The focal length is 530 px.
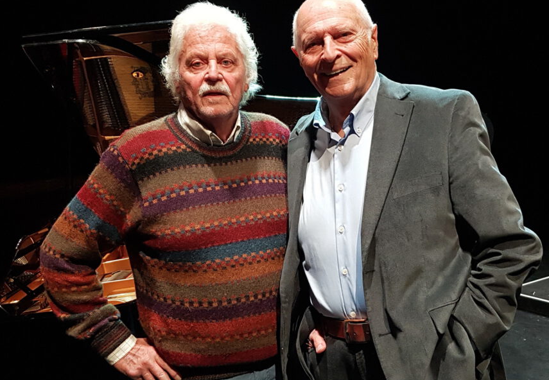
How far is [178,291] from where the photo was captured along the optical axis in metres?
1.48

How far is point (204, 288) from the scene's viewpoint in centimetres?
147

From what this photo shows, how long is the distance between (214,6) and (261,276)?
2.66 feet

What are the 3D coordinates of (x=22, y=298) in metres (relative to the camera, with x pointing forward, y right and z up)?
(2.61, -1.24, -0.53)

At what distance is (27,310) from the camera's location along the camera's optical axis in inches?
98.7

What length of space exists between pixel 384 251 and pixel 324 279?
0.71 feet

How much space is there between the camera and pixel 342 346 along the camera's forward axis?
1480 millimetres

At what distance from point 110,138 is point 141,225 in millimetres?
1479

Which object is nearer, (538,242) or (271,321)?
(538,242)

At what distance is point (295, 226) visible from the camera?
1.52 metres

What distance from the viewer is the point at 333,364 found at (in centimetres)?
150

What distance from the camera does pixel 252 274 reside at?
150 centimetres

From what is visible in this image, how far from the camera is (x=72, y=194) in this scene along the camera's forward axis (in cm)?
309

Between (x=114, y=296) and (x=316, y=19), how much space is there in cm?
173

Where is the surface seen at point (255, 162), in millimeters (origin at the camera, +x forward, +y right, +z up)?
(1594, -58, 82)

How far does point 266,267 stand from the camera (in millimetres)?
1526

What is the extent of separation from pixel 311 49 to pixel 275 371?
957 mm

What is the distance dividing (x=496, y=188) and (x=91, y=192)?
106 cm

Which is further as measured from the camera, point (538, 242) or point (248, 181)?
point (248, 181)

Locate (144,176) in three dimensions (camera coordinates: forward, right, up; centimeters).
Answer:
(148, -36, 4)
